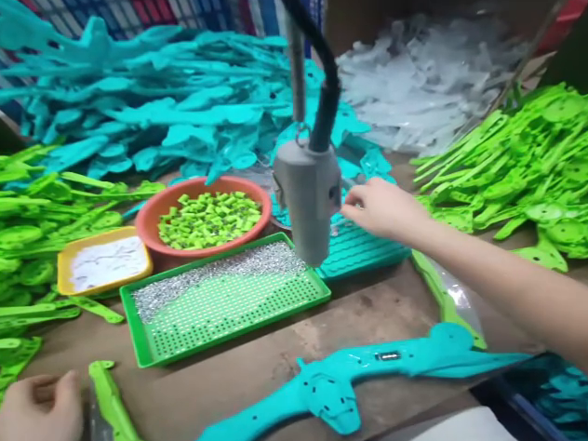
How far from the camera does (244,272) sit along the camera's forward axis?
1.359ft

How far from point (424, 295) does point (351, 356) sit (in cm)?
14.8

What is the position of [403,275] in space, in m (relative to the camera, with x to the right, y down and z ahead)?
(0.156, 0.104, 0.400)

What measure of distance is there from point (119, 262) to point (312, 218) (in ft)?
1.156

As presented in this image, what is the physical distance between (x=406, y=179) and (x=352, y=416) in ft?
1.563

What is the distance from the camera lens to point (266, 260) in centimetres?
42.0

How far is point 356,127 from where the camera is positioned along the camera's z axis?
527 mm

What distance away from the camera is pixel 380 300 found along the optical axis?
36.7 cm

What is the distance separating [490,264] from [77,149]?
0.677 m

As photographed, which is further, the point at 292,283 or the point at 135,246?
the point at 135,246

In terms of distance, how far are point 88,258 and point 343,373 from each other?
0.422 m

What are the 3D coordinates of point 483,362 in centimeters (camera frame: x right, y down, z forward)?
(20.0, 19.7, 27.5)

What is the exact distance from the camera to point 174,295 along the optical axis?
0.399 m

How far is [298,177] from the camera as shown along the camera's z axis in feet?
0.625

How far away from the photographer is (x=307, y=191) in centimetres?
20.0

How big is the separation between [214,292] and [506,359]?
1.192 feet

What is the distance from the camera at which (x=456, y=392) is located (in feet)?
0.911

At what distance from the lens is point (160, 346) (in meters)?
0.348

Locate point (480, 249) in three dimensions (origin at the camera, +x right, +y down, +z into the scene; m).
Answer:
(0.177, 0.037, 0.268)
